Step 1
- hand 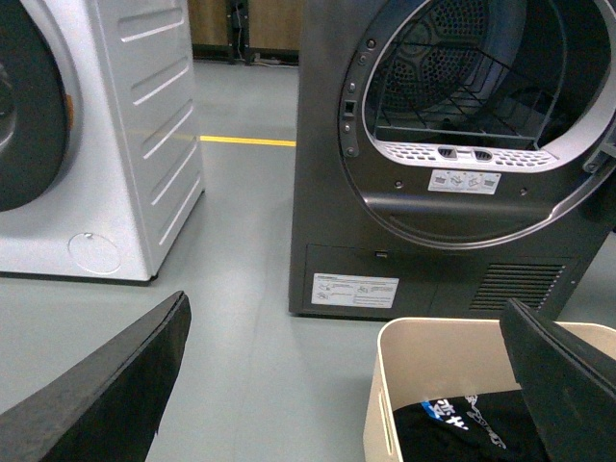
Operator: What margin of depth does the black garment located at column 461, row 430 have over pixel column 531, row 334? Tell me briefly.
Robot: Approximately 488 millimeters.
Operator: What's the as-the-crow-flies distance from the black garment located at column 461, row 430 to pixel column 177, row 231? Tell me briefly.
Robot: About 829 millimeters apart.
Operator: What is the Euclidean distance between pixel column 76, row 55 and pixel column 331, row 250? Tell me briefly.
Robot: Somewhere around 543 millimeters.
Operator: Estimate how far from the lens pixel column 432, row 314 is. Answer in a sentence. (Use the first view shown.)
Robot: Pixel column 432, row 314 sits about 816 millimeters away.
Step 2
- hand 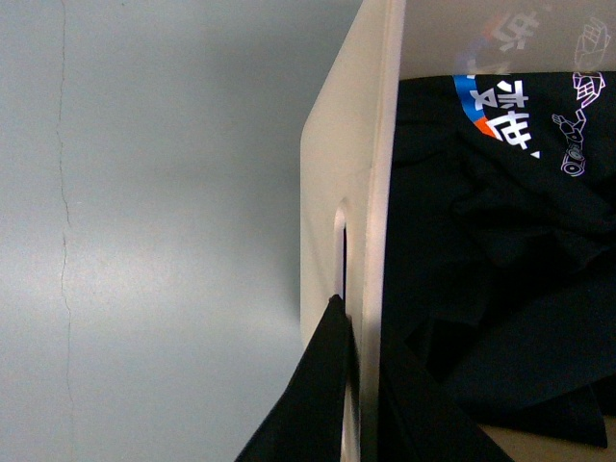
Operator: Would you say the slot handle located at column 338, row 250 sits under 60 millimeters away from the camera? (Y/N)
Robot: N
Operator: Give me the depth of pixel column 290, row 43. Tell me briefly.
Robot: Roughly 326 millimeters from the viewpoint.
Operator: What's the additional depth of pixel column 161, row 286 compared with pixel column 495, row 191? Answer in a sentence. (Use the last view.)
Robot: Pixel column 161, row 286 is 51 millimeters farther back.
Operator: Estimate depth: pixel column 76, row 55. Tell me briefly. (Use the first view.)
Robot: 623 millimeters from the camera.
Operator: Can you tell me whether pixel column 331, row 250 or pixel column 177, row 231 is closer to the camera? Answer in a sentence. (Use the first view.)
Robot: That's pixel column 331, row 250.
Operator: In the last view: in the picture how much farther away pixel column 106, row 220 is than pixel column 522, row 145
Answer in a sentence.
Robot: My estimate is 43 millimeters.
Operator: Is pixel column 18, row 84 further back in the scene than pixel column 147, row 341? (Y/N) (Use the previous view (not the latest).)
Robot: Y
